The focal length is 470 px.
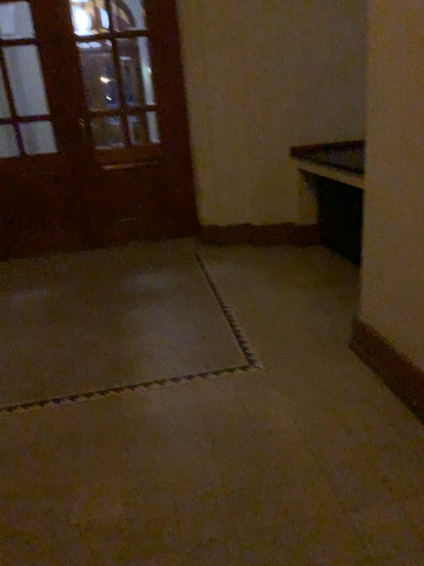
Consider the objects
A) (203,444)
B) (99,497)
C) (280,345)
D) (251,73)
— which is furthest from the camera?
(251,73)

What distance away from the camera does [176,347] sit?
3.02 m

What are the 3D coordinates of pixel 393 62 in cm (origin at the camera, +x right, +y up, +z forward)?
(79, 93, 205)

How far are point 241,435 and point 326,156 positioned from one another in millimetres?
3027

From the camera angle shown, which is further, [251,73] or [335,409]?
[251,73]

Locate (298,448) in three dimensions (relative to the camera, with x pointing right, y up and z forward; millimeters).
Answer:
(377, -744, 2037)

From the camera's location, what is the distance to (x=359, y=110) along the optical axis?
4.50 meters

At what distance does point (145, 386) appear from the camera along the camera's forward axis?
261cm

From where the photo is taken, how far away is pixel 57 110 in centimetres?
477

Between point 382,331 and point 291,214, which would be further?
point 291,214

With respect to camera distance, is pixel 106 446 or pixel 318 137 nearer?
pixel 106 446

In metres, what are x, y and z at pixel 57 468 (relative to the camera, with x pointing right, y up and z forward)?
(-0.67, -0.83, 2.05)

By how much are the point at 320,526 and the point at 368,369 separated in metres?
1.08

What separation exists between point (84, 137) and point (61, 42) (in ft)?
2.96

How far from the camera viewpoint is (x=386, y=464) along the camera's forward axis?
190 centimetres

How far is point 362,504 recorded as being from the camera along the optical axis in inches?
68.2

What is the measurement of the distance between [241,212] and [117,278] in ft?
4.85

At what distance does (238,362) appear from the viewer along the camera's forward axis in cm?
277

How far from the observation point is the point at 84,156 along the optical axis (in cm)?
498

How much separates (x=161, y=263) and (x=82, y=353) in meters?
1.77

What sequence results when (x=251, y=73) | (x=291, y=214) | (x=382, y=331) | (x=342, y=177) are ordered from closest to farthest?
(x=382, y=331) → (x=342, y=177) → (x=251, y=73) → (x=291, y=214)

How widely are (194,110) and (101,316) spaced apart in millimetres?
2369

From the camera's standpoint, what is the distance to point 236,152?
472cm
